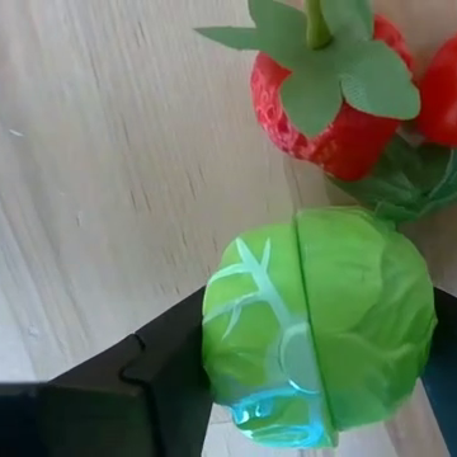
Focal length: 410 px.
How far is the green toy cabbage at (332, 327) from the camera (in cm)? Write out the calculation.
Physical span ≈ 4.4 cm
Edges: (203, 327), (433, 327)
Span in the image = 433 − 203 = 230 px
Distance = focal length × physical span ÷ span in the image = 410 × 4.4 ÷ 230 = 7.8 cm
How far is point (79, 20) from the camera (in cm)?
9.6
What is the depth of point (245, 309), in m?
0.074
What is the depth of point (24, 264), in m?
0.117
